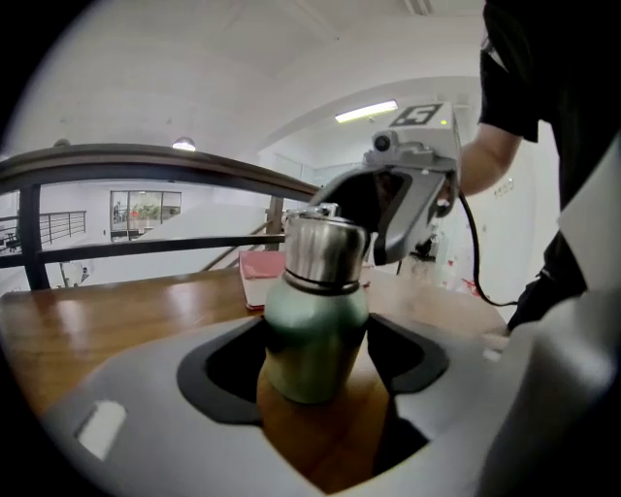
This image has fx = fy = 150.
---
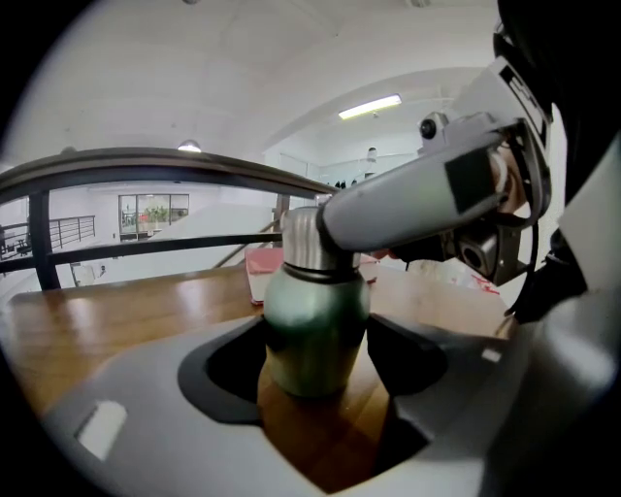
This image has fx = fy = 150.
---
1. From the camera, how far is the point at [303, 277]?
0.084 meters
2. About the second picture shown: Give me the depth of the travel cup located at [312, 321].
0.079 meters
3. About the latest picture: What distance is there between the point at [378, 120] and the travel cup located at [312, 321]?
3.852 meters
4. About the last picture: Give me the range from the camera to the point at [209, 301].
0.186 meters
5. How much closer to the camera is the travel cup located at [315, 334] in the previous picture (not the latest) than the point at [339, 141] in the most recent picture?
3.085 meters
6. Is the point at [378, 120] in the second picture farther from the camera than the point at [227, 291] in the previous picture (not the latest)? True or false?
true
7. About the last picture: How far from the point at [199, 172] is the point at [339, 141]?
3.921 meters
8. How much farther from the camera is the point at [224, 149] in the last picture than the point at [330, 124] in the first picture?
0.706 meters
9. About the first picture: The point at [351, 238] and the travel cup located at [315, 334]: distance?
0.060 meters
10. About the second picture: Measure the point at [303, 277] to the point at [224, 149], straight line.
5.327 meters
